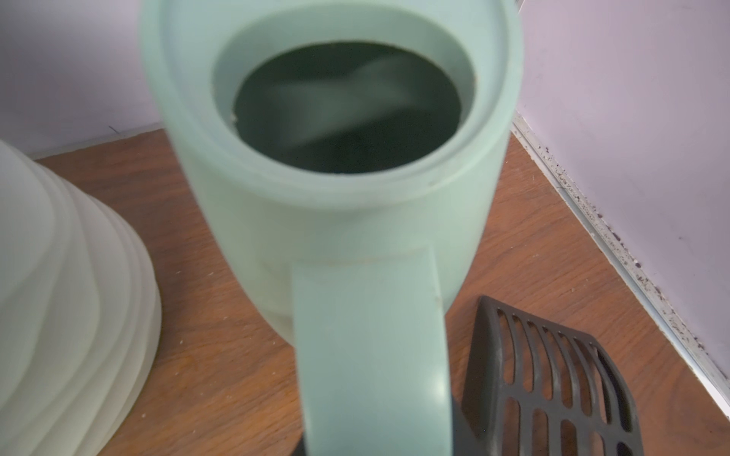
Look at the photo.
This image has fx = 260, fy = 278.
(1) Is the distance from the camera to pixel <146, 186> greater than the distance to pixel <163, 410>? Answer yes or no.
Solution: Yes
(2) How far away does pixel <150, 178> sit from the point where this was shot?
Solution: About 8.9 inches
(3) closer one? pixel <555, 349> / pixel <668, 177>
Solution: Pixel <555, 349>
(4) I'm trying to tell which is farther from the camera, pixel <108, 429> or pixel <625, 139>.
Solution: Pixel <625, 139>
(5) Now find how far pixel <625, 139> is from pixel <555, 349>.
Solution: About 8.1 inches
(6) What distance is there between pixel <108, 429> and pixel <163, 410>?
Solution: About 1.1 inches
